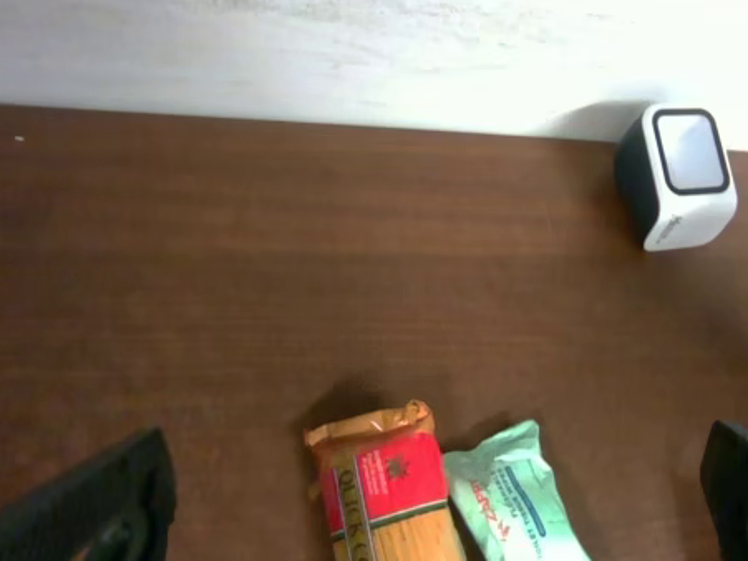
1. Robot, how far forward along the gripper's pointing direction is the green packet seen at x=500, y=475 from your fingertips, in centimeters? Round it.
19 centimeters
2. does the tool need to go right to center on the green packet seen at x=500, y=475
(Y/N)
Y
